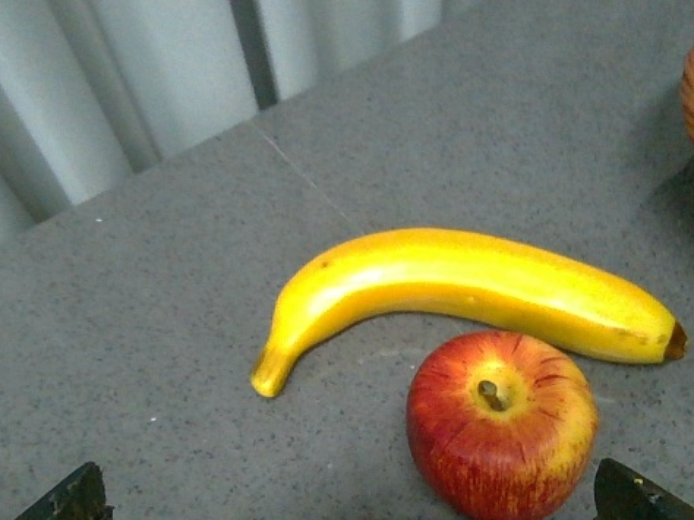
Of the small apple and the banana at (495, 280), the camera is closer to the small apple.
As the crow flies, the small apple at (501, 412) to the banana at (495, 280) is 8.3 cm.
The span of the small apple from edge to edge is 6.3 cm.
